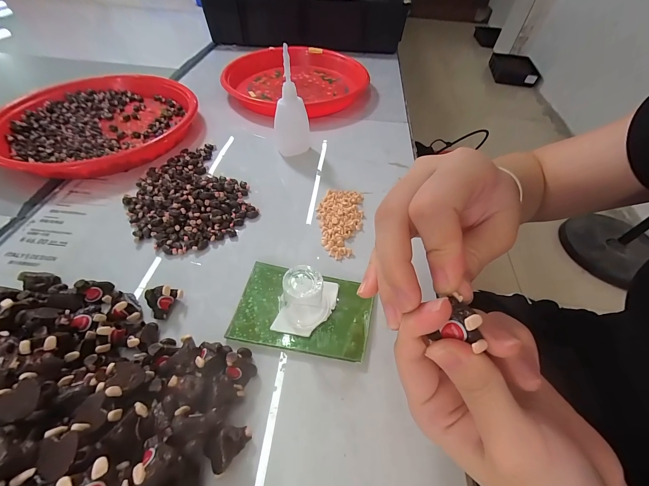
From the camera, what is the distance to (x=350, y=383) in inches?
7.37

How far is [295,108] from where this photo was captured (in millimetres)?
320

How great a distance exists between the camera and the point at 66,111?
380 millimetres

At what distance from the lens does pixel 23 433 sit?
0.443 ft

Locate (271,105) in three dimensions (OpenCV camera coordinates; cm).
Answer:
(-7.4, -19.3, 38.3)

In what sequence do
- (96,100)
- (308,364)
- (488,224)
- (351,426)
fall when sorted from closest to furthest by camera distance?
(488,224)
(351,426)
(308,364)
(96,100)

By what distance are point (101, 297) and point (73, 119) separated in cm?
31.7

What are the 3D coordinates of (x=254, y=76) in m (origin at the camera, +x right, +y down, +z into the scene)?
(-0.127, -0.302, 0.495)

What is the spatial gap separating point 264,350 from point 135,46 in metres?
1.32

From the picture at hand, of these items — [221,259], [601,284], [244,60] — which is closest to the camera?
[221,259]

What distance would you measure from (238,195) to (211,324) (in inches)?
5.59

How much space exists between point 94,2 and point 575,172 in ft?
4.41

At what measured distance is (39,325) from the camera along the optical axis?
18.2cm

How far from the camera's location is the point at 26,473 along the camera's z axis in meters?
0.12

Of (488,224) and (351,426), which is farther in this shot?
(351,426)

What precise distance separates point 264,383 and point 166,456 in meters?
0.07

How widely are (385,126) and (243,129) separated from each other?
0.21 meters

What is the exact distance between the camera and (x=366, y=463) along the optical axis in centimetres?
16.2

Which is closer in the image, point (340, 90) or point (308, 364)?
point (308, 364)

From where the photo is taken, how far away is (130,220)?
0.27 meters

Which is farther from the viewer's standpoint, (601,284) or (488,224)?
(601,284)

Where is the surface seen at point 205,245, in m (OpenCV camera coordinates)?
(-0.111, 0.002, 0.256)

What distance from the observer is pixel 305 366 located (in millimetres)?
193
